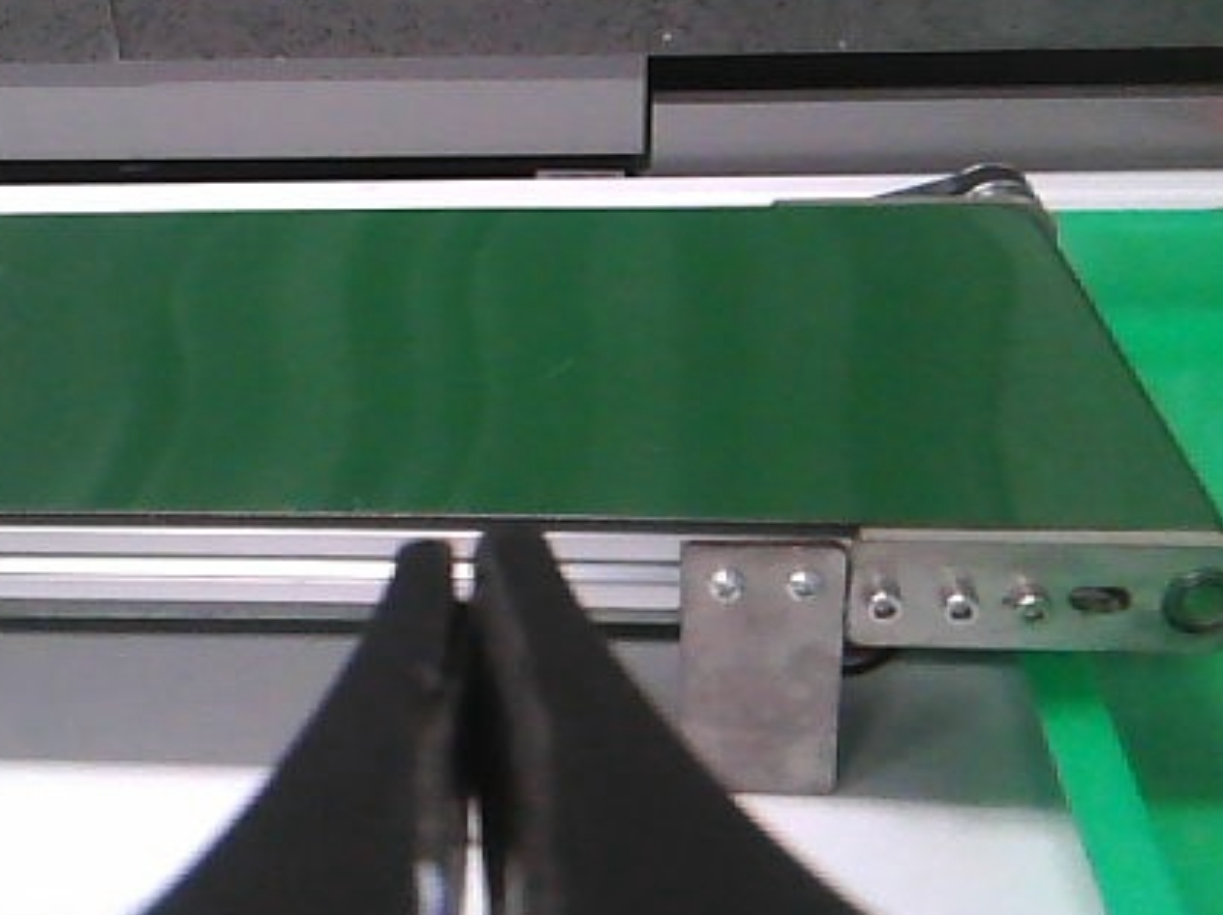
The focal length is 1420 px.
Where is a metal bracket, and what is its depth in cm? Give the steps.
Location: (762, 602)
Edge pixels: (681, 666), (840, 666)
Apparent size = 840 - 681 = 159 px
Physical size ~ 3.4 cm
Distance = focal length * physical size / apparent size = 1420 * 3.4 / 159 = 30.4 cm
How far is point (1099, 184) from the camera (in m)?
0.585
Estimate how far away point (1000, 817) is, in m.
0.318
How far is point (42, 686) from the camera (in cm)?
37.7
